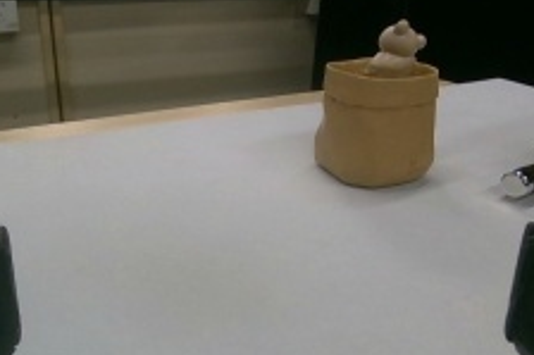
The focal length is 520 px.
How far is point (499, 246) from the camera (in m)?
0.30
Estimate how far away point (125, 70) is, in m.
1.55
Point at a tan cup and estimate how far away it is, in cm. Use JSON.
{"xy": [375, 132], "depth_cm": 34.3}
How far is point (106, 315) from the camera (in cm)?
23.8
